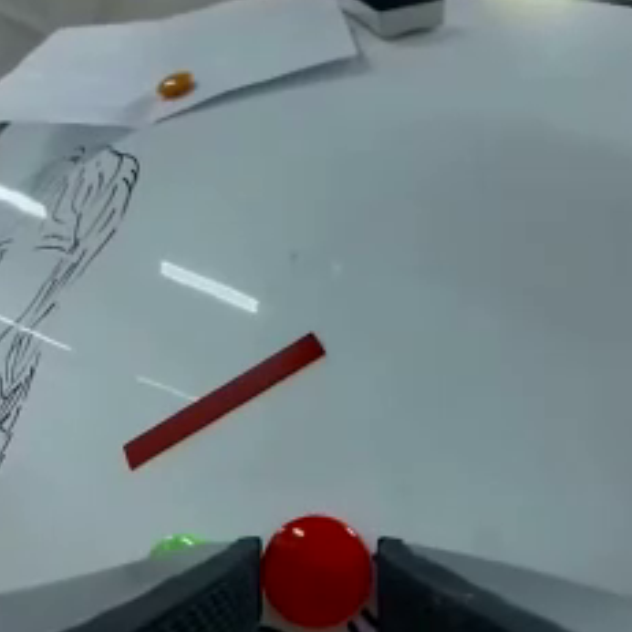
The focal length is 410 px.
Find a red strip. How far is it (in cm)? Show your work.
Position in the image: (305, 354)
Edges: (128, 457), (320, 343)
Size in pixels = sqrt((320 - 128)^2 + (457 - 343)^2) = 223 px
Real size: about 8.0 cm
Depth = focal length * real size / size in pixels = 410 * 8.0 / 223 = 14.7 cm
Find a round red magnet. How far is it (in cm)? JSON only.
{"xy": [316, 575], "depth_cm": 10.5}
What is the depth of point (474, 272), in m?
0.15
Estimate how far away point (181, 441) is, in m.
0.13
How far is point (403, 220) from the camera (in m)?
0.17
